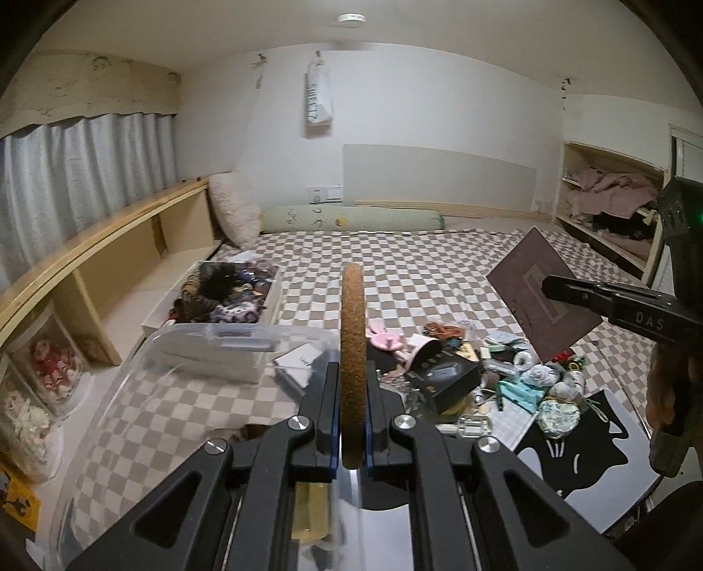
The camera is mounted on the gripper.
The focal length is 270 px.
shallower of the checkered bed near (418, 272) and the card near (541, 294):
card
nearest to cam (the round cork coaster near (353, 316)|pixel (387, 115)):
round cork coaster near (353, 316)
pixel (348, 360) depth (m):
0.083
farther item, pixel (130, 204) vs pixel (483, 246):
pixel (483, 246)
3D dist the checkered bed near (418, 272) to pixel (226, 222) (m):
0.772
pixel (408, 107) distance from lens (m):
1.043
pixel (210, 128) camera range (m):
1.018
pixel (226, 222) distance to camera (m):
0.989
